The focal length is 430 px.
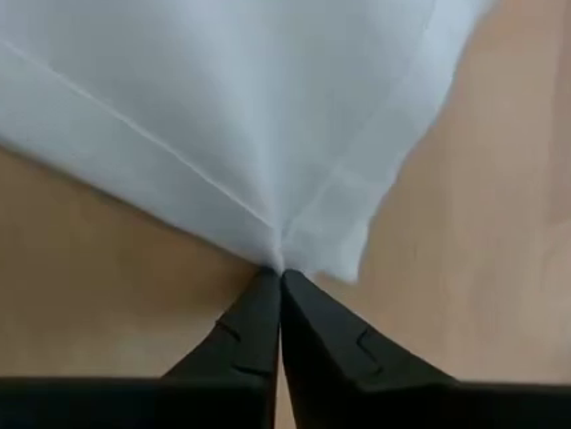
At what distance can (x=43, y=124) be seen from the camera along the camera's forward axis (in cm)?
7.7

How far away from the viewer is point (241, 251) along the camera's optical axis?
106mm

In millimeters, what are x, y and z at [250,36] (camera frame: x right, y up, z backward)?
(-8, 38, -93)

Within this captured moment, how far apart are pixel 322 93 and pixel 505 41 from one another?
62 millimetres

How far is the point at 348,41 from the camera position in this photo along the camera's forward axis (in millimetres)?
105

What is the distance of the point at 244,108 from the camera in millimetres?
97

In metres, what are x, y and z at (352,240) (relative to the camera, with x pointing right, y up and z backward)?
(0.018, -0.007, -0.122)

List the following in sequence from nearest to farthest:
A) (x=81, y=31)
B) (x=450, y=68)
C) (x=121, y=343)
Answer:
(x=81, y=31) < (x=121, y=343) < (x=450, y=68)

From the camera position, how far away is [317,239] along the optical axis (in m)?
0.117

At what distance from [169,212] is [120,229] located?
11 mm

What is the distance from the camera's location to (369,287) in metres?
0.130

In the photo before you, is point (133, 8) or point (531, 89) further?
point (531, 89)

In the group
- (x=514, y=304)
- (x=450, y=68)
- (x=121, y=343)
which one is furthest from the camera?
(x=514, y=304)

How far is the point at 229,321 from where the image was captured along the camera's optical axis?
7.4 cm

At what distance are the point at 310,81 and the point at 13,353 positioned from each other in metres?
0.089

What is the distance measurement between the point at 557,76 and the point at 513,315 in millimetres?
86

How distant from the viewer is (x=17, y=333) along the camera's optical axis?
0.084 metres

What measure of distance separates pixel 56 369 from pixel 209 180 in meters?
0.054

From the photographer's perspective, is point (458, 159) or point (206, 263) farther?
point (458, 159)

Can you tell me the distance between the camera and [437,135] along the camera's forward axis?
0.416 feet

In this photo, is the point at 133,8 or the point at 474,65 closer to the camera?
the point at 133,8

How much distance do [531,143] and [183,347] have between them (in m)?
0.127

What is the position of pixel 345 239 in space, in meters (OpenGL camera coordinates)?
(0.016, -0.007, -0.121)
